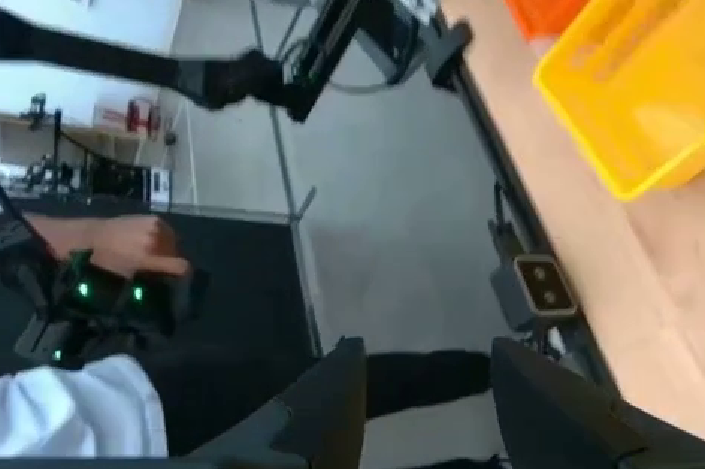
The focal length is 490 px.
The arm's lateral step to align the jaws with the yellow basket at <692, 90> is 6.6 inches right.
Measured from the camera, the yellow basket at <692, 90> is 11.2 inches away.
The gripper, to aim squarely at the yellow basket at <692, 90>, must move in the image up.
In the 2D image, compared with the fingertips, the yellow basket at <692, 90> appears higher.
